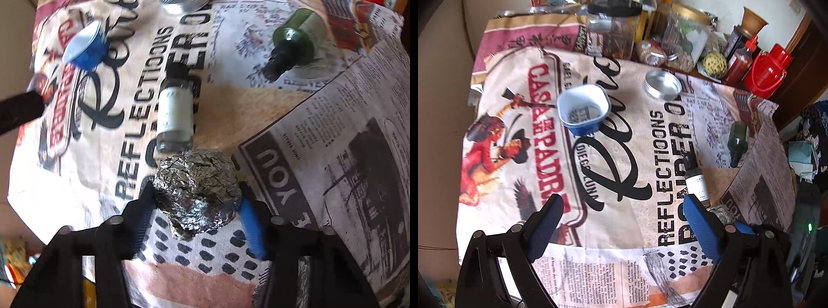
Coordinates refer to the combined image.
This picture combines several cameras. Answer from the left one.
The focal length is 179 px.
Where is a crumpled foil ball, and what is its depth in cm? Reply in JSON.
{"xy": [197, 182], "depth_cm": 9.8}
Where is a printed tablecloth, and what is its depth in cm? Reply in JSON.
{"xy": [345, 130], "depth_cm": 11.0}
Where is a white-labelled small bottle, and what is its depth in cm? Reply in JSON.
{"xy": [175, 112], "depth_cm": 12.3}
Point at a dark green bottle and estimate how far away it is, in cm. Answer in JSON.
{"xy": [293, 40], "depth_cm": 10.7}
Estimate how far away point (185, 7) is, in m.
0.189
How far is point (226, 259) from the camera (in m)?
0.109
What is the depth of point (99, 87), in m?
0.191
